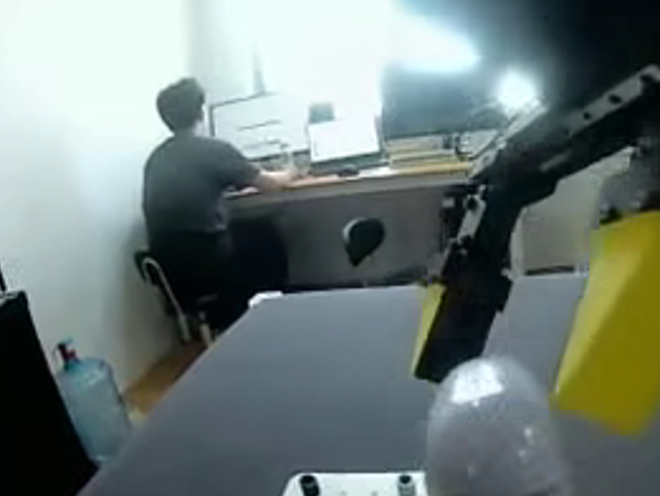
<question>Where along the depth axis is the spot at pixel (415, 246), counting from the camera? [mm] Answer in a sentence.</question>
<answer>The range from the camera to the spot at pixel (415, 246) is 2240 mm.</answer>
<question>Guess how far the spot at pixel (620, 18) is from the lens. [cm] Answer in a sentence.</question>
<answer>The range from the camera to the spot at pixel (620, 18) is 11.9 cm.</answer>
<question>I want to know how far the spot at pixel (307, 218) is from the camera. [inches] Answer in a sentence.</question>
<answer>From the lens, the spot at pixel (307, 218) is about 92.6 in away.</answer>
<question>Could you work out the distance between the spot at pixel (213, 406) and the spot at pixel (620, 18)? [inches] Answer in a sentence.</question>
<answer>The direct distance between the spot at pixel (213, 406) and the spot at pixel (620, 18) works out to 16.9 in.</answer>
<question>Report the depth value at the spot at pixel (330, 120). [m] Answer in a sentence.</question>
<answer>The camera is separated from the spot at pixel (330, 120) by 2.591 m.</answer>
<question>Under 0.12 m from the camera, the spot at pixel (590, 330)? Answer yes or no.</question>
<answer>yes</answer>
